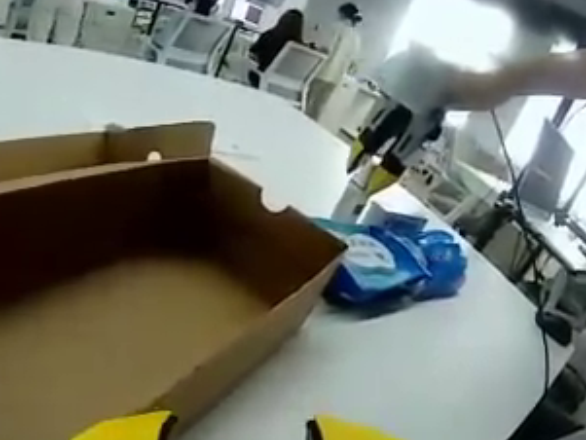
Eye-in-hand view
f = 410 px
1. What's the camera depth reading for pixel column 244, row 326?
0.33 m
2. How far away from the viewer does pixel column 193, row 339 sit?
0.29 m
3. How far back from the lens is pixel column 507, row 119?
3.97 m
